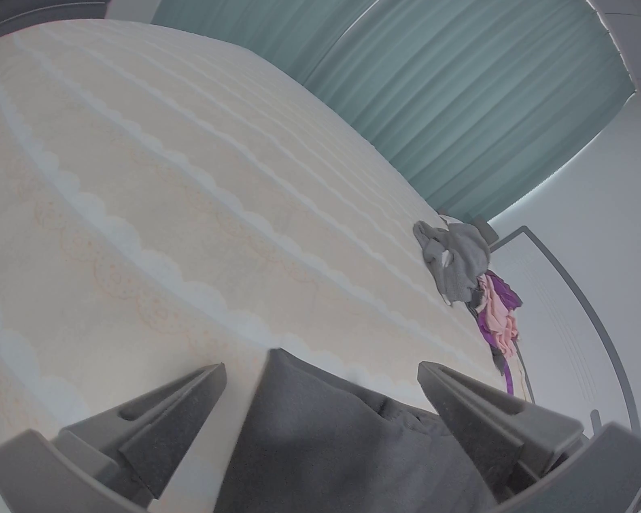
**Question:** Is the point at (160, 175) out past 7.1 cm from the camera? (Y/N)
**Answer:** Y

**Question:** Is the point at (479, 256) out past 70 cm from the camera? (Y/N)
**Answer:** N

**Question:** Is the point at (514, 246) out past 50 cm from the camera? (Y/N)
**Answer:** Y

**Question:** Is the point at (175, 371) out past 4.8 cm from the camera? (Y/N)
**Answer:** Y

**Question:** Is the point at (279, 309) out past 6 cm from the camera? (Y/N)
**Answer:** Y

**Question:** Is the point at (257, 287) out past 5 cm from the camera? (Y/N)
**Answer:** Y

